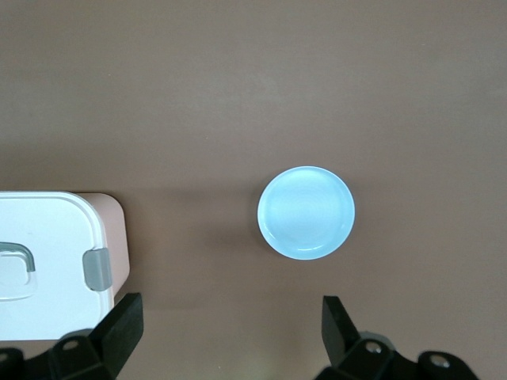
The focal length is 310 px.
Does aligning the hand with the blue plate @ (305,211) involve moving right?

yes

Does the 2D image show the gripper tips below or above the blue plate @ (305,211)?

below

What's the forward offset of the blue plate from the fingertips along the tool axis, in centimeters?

roughly 43.0 centimetres

